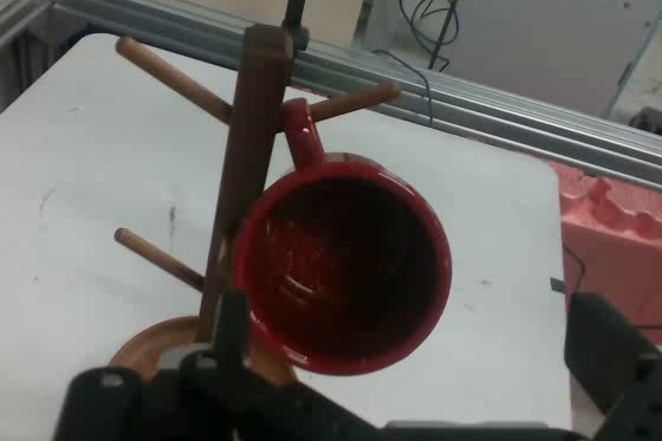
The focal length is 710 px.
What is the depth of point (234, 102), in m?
0.33
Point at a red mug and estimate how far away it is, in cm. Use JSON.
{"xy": [343, 258], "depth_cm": 40.1}
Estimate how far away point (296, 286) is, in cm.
40.3
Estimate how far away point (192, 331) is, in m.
0.56
